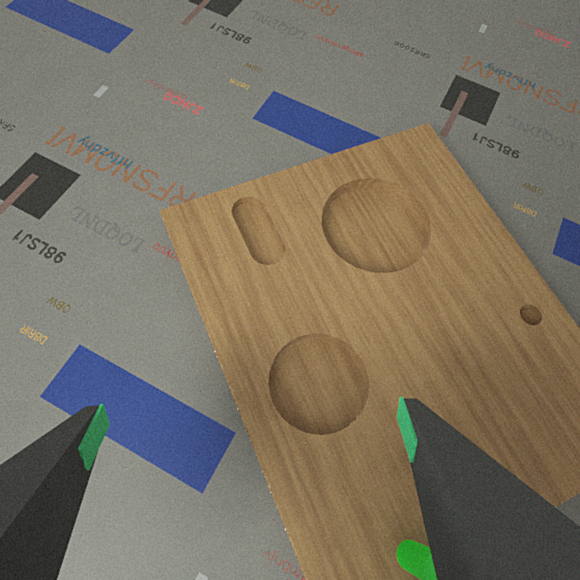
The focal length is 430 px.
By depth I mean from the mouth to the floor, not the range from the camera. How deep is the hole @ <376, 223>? 0.9cm
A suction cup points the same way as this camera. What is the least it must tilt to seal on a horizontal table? 24 degrees
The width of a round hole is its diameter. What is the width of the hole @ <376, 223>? 5.1cm
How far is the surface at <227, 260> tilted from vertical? 90 degrees
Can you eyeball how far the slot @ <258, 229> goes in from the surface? 0.5cm
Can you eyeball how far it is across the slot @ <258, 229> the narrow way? 1.6cm
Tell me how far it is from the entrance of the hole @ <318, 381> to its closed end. 0.7cm
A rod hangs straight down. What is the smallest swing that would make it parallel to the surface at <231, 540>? 90 degrees
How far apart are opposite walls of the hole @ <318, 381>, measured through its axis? 3.9cm
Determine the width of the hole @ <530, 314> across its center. 1.0cm
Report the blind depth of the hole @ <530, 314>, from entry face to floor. 0.8cm
